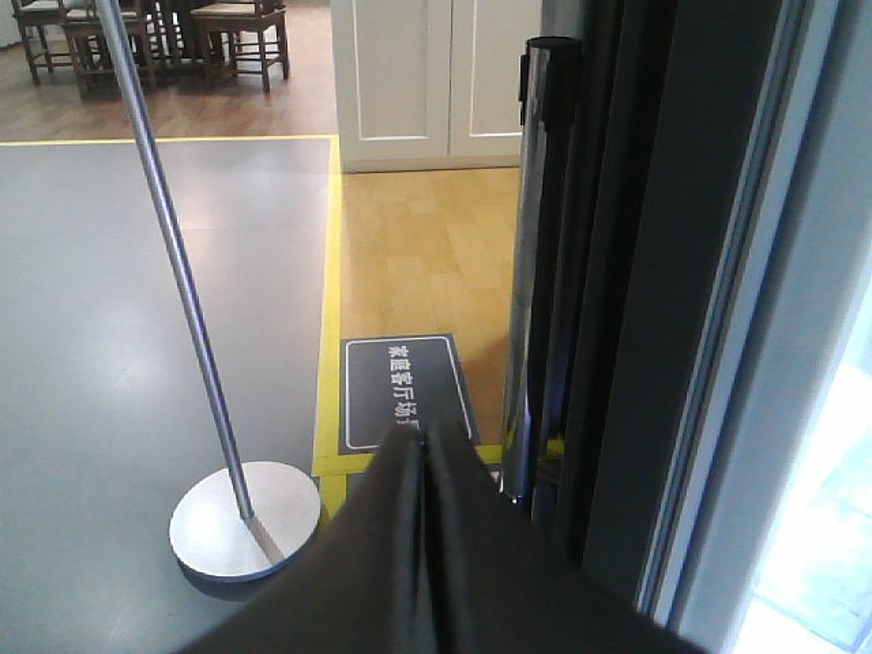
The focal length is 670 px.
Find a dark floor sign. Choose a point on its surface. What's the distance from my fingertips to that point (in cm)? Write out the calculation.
Where the fingertips would meet: pixel (421, 466), depth ≈ 12.0 cm
Dark floor sign: pixel (401, 380), depth ≈ 168.9 cm
Forward = object depth - fingertip depth = 168.9 - 12.0 = 156.9 cm
Right of the fingertips ≈ -4.7 cm
Down from the fingertips ≈ 17.9 cm
Straight-line distance = √(forward² + right² + down²) = √(156.9² + (-4.7)² + 17.9²) = 158.0 cm
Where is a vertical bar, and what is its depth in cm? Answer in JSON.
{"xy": [195, 327], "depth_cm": 104.2}
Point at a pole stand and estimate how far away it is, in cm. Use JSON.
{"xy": [220, 545], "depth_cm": 120.9}
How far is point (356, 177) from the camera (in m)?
2.97
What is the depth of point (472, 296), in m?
2.06
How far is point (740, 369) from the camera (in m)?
0.30
